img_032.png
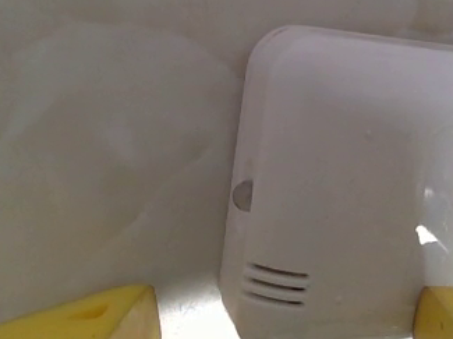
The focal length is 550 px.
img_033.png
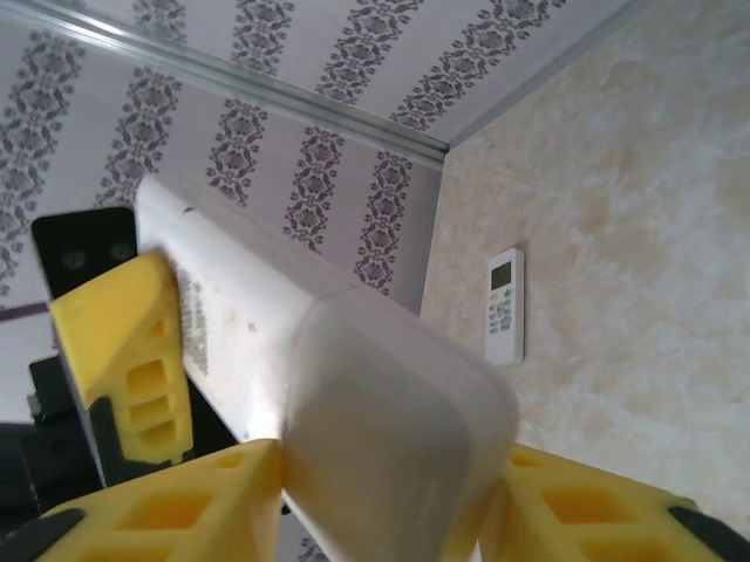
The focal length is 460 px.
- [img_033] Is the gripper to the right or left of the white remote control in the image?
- Left.
